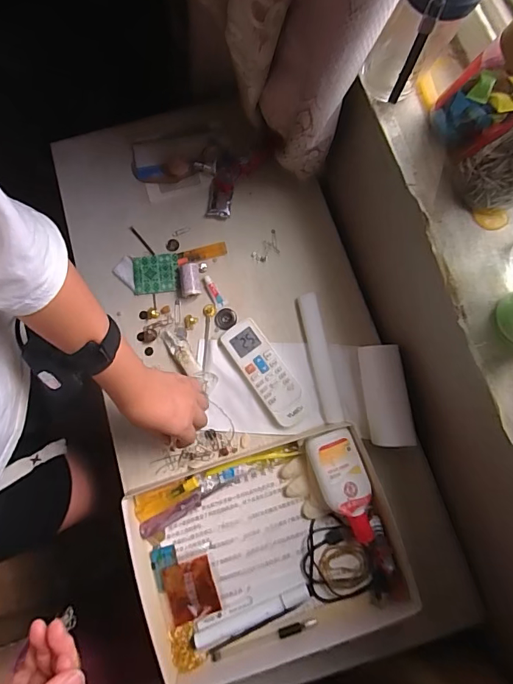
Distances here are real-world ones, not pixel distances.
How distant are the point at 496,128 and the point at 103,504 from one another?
4.289 feet

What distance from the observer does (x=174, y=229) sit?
0.63 meters

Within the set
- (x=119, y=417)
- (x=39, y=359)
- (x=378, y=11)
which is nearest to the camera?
(x=378, y=11)

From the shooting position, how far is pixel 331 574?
626 mm

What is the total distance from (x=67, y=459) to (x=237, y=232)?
0.42 metres

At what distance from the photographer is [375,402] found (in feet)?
2.02

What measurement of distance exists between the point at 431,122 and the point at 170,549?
23.66 inches

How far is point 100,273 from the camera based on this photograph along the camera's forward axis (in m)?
0.62

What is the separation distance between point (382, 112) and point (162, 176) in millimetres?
329

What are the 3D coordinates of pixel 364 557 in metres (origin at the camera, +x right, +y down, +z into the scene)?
(0.128, 0.257, 0.635)

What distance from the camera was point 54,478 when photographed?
4.377 feet

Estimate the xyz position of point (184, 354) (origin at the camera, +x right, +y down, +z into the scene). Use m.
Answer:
(-0.102, 0.012, 0.610)

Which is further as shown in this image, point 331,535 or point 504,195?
point 331,535

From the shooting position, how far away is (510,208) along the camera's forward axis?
47.4 cm

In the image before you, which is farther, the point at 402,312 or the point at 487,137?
the point at 402,312

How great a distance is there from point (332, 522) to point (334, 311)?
27.2 centimetres

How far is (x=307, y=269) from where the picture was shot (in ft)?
2.15

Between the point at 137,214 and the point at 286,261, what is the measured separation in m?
0.24

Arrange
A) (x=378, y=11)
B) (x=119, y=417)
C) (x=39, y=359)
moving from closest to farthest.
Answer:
1. (x=378, y=11)
2. (x=39, y=359)
3. (x=119, y=417)

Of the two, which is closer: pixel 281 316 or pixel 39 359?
pixel 39 359

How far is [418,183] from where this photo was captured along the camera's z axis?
468mm

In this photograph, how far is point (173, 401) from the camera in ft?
1.67

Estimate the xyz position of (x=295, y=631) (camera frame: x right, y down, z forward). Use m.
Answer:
(0.039, 0.332, 0.613)
